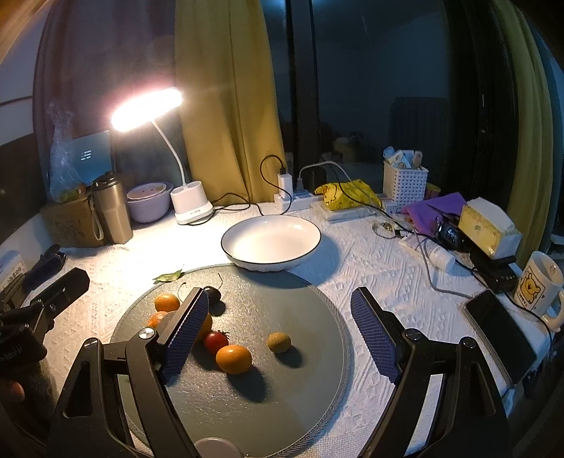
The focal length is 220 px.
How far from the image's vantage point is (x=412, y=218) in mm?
399

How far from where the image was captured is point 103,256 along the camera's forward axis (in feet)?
1.25

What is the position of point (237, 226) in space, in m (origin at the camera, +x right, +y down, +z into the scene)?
(-0.085, -0.009, 0.434)

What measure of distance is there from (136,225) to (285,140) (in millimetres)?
487

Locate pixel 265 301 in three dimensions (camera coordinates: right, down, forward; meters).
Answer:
(-0.019, 0.098, 0.289)

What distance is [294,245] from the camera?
0.40 metres

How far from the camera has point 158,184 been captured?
22.13 inches

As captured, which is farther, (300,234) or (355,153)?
(355,153)

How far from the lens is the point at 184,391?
167 millimetres

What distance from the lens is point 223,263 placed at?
1.204ft

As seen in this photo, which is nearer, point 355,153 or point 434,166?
point 355,153

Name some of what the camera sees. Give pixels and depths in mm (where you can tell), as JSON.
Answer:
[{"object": "mug", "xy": [539, 288]}, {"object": "small green-brown fruit", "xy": [279, 341], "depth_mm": 209}, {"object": "basket", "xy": [405, 183], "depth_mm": 456}, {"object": "empty white bowl", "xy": [271, 242], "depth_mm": 413}, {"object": "round grey mat", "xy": [254, 391], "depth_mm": 174}, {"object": "phone", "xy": [500, 334]}]

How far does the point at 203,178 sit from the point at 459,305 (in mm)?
637

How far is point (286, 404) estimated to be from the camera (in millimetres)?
161

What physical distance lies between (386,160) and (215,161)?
1.465 feet

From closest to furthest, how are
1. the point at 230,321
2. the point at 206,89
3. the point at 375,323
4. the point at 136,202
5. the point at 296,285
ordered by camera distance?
the point at 375,323, the point at 230,321, the point at 296,285, the point at 206,89, the point at 136,202

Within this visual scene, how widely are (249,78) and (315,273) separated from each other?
0.45m

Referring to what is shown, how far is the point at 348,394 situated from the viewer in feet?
0.54
